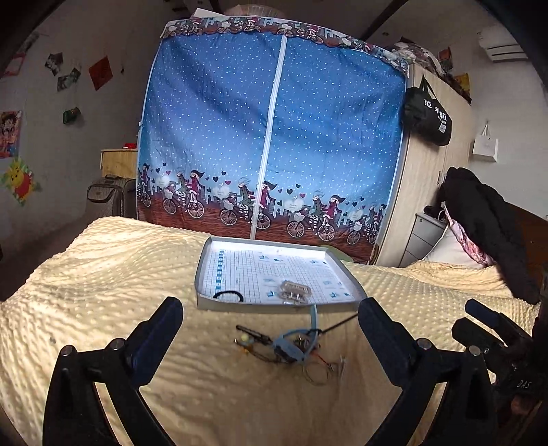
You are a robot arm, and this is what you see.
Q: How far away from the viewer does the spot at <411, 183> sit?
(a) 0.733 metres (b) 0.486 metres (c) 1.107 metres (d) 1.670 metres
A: c
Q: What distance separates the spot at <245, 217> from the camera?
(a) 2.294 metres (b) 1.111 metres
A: b
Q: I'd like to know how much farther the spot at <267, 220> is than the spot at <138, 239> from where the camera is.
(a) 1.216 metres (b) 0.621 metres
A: b
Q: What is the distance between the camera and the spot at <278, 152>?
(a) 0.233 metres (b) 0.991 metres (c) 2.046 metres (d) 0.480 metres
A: b
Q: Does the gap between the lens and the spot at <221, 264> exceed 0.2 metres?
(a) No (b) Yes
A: b
